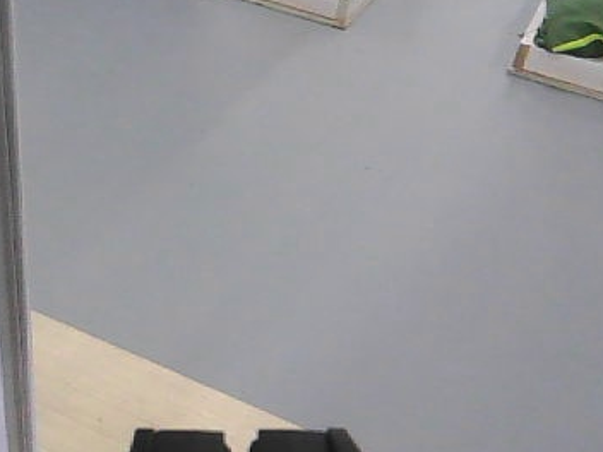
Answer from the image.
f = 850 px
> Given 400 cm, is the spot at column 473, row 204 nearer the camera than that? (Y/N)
Y.
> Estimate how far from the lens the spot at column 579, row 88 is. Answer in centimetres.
Approx. 250 cm.
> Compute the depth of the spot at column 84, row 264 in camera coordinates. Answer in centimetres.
Approx. 159 cm.
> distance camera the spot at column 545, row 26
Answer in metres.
Approx. 2.54 m.
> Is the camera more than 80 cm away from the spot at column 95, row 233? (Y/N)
Y.
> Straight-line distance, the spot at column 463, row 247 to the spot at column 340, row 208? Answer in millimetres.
Approx. 273 mm.
